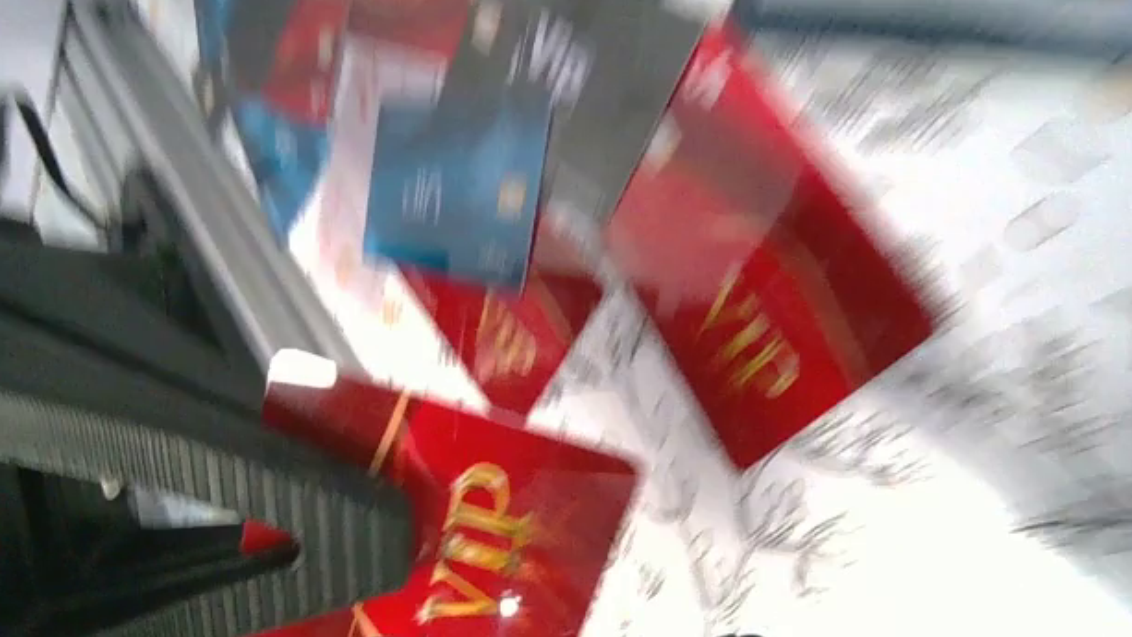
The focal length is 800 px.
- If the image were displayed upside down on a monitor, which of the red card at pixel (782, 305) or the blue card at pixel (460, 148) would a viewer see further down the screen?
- the blue card
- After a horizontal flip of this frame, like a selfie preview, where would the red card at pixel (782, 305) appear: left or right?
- left
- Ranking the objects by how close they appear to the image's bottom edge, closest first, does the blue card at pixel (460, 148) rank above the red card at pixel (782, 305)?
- no
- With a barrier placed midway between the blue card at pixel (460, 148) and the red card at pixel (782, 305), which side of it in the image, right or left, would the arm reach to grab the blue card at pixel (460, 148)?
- left
